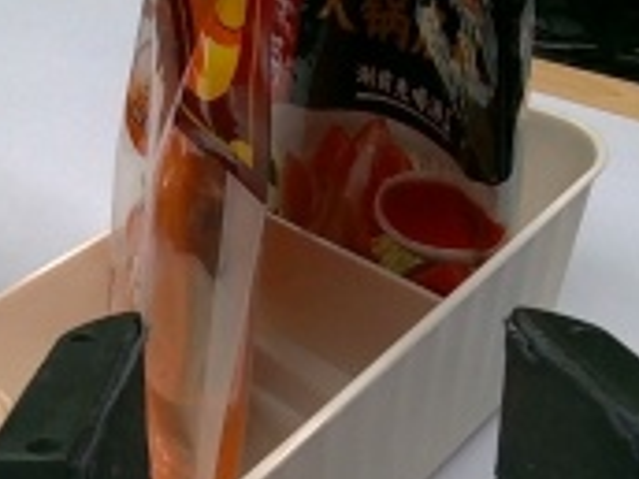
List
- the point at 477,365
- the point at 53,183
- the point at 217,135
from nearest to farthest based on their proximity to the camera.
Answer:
the point at 217,135 < the point at 477,365 < the point at 53,183

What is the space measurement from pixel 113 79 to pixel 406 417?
1.235 ft

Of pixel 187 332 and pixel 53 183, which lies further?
pixel 53 183

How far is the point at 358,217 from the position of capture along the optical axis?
26.4 cm

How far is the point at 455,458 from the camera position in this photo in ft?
0.87

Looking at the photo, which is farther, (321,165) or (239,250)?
(321,165)

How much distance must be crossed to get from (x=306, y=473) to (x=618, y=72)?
1907mm

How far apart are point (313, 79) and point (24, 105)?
0.29 m

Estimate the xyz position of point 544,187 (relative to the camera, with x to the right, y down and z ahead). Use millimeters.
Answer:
(73, -16, 275)

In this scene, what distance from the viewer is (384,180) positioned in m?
0.25

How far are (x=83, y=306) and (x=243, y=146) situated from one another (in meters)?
0.19

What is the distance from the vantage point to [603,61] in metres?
1.93

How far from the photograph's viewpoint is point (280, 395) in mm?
292

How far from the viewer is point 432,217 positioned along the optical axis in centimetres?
24.0

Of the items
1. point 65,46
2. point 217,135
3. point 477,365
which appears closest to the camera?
point 217,135

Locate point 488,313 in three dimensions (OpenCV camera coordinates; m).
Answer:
(0.045, 0.020, 0.221)

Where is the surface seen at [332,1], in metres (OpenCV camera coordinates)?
(0.003, -0.071, 0.251)

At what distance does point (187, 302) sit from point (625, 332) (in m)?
0.23

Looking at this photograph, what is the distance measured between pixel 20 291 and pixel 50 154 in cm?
19.7

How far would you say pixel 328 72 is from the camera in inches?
10.28

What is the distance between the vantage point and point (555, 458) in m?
0.09

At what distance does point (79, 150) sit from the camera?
44.9 cm

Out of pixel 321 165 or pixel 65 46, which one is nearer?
pixel 321 165
